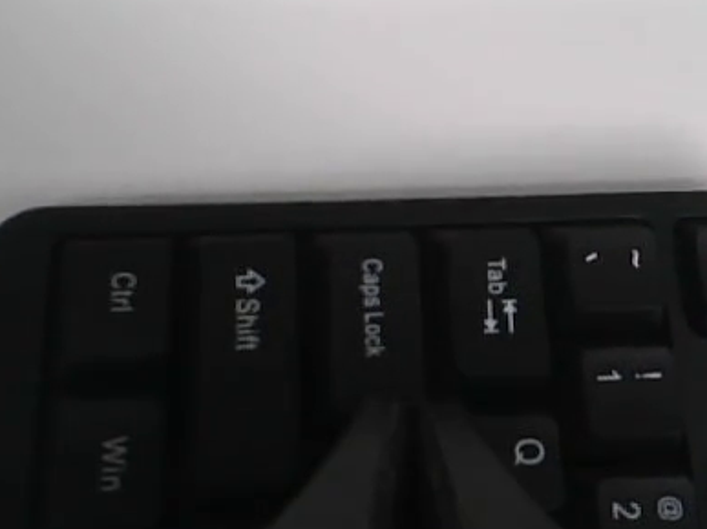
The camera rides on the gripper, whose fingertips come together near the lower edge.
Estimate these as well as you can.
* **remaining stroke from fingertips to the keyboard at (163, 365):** 0.7 inches
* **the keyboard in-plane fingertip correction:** Left: 1.4 inches, up: 0.5 inches
